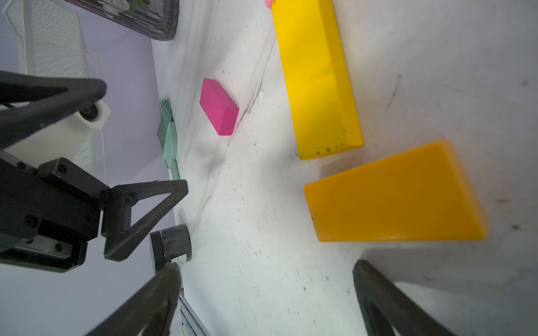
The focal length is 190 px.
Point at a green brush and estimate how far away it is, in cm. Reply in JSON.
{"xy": [167, 134], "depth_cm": 39.8}
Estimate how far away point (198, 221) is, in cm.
30.9
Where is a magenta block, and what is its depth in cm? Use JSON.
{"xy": [221, 110], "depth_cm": 17.5}
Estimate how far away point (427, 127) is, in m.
0.072
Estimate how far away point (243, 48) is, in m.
0.165
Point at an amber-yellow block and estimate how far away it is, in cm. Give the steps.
Location: (320, 95)
Opposite edges: (285, 80), (346, 69)
Size in the image = √((346 - 285)² + (80 - 69)²) = 62 px
Real size ≈ 3.2 cm
Depth = focal length × real size / size in the image = 190 × 3.2 / 62 = 9.8 cm
